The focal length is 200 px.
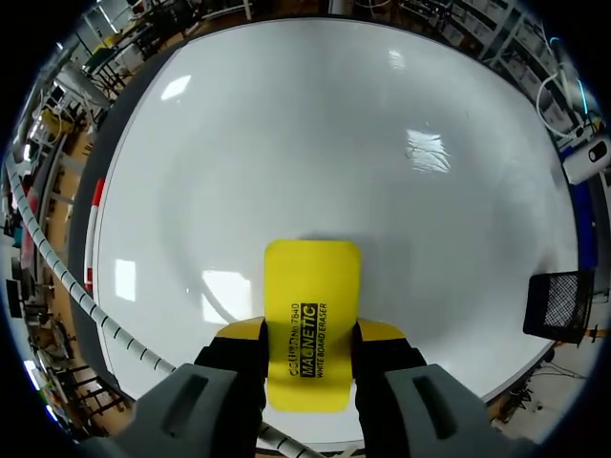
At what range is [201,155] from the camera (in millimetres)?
146

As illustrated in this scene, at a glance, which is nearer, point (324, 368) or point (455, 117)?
point (324, 368)

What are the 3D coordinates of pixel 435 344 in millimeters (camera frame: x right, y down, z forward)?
(98, 87, 117)

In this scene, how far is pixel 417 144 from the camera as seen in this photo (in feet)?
0.48

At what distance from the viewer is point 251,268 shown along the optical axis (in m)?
0.13

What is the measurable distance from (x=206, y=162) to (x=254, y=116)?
0.06 meters

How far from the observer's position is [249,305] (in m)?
0.13

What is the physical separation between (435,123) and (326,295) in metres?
0.19

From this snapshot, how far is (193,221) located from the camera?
136mm

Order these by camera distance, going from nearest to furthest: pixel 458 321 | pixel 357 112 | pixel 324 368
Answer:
pixel 324 368 → pixel 458 321 → pixel 357 112

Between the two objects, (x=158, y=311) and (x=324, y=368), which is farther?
(x=158, y=311)

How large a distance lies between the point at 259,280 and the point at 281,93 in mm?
166

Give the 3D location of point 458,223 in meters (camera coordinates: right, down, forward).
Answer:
(0.123, -0.008, 0.134)

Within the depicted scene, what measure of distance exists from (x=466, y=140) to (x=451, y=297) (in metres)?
0.16

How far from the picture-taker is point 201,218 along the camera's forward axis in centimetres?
13.7

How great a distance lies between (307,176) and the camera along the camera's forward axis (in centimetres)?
14.1

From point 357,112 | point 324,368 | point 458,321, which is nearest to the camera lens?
point 324,368

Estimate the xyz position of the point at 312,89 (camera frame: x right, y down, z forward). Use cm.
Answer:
(0.2, -13.9, 15.8)

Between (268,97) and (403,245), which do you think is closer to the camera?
(403,245)

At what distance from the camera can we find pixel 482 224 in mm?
133

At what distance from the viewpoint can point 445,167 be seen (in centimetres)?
14.3

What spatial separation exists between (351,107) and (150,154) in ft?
0.68

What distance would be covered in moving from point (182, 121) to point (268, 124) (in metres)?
0.10
